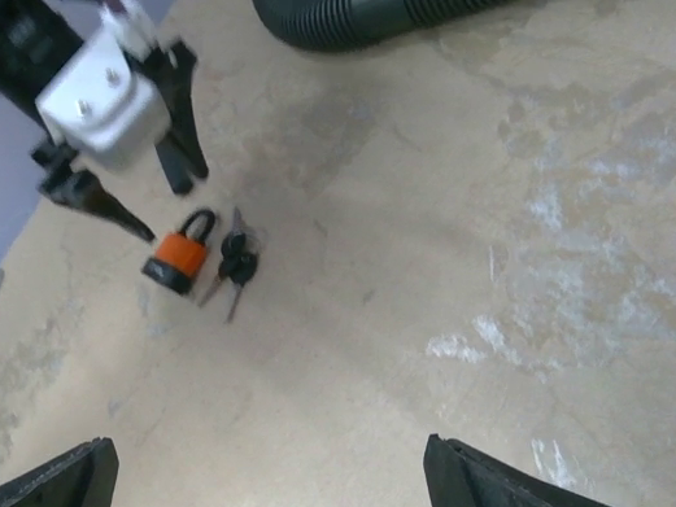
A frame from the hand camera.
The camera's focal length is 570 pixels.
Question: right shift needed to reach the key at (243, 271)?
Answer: no

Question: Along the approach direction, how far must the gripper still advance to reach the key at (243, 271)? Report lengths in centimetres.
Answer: The key at (243, 271): 24.3 cm.

